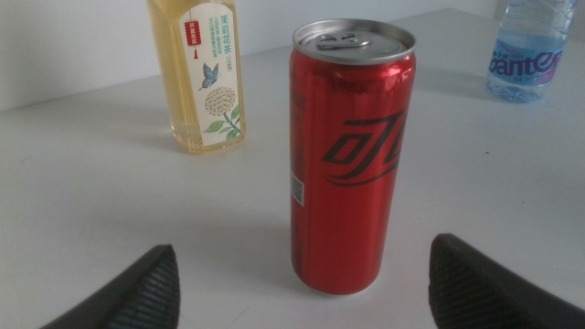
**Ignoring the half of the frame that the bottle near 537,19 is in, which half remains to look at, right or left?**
left

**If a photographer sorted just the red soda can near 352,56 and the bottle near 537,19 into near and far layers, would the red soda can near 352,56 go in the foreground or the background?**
the foreground

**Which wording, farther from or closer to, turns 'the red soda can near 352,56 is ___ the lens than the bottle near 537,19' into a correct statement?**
closer to

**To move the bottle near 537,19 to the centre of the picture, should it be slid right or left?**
left

